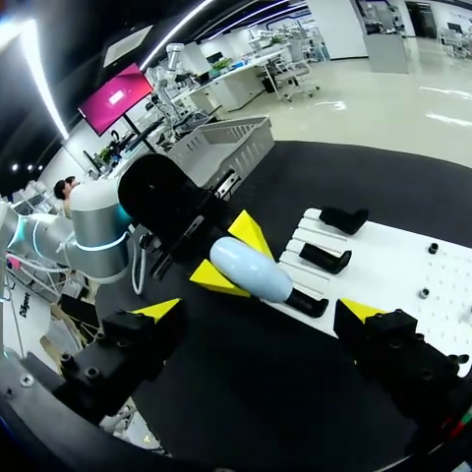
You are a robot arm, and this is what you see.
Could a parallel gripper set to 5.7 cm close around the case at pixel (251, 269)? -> yes
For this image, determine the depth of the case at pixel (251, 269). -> 11.5 cm
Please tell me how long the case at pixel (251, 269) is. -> 5.7 cm
